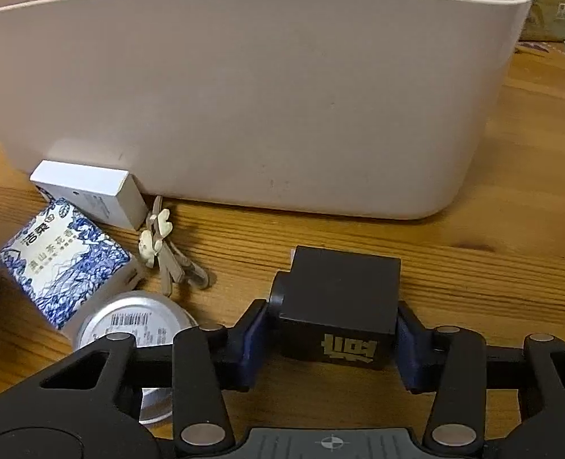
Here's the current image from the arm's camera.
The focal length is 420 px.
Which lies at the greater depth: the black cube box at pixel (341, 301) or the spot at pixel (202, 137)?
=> the spot at pixel (202, 137)
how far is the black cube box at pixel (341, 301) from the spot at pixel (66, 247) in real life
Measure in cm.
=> 12.4 cm
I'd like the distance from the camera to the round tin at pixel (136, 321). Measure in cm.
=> 15.1 cm
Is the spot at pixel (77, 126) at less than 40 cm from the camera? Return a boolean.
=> true
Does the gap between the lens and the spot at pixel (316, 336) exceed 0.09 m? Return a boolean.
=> true
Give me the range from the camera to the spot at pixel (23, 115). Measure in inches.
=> 7.1 in
